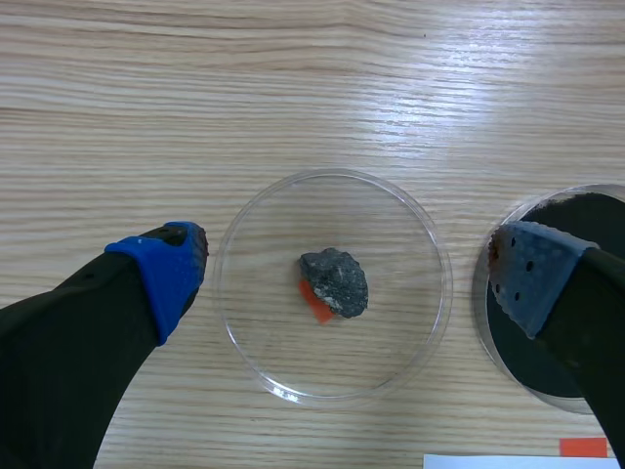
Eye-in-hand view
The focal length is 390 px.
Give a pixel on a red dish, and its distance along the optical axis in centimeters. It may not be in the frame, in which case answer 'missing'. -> missing
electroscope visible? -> No.
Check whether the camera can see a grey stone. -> Yes.
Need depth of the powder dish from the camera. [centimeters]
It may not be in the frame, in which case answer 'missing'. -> About 15 centimetres.
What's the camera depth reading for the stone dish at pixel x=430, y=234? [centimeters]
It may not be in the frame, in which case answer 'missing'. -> About 16 centimetres.
